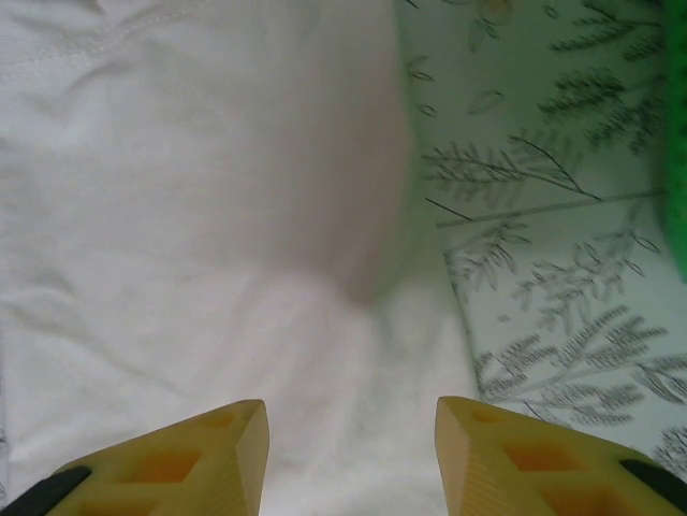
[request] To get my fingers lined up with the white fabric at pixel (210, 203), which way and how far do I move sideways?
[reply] Left 0.047 m
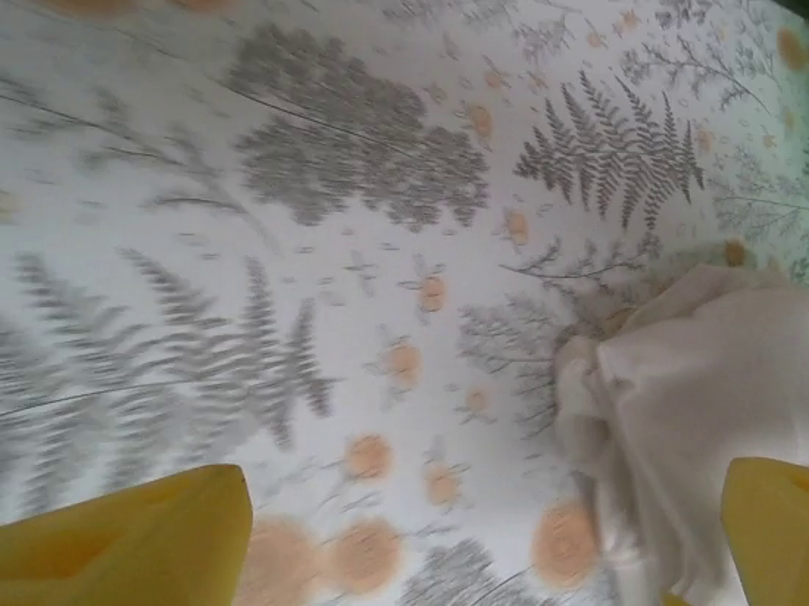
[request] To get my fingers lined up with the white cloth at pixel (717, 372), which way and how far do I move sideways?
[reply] Right 0.123 m
